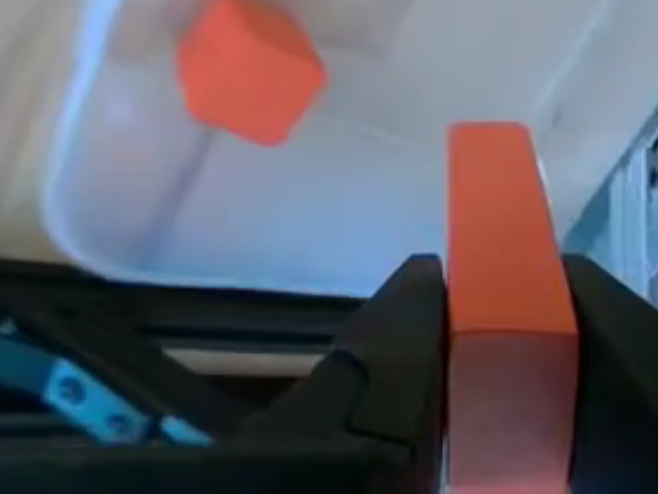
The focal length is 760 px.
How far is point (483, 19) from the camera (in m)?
0.277
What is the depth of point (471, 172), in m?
0.114
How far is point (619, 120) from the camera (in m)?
0.339
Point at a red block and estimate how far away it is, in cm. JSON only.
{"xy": [499, 321], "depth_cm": 8.2}
